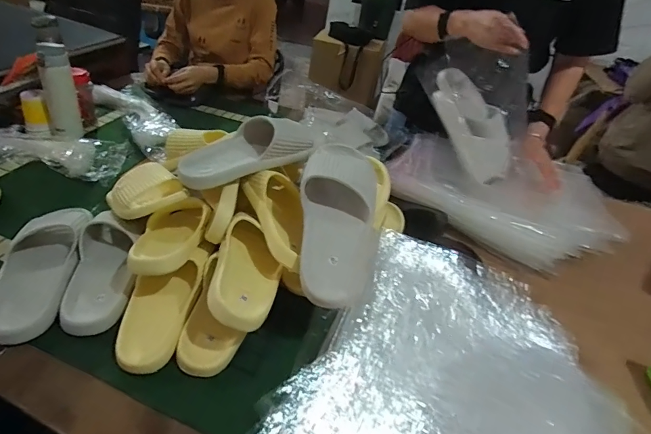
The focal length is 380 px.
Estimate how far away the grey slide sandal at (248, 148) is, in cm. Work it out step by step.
Edges: (177, 172), (315, 130)
Actual size ≈ 25.0 cm
Size in pixels = √((315 - 177)² + (172 - 130)²) = 144 px
Depth = focal length × actual size / size in pixels = 380 × 25.0 / 144 = 66.0 cm
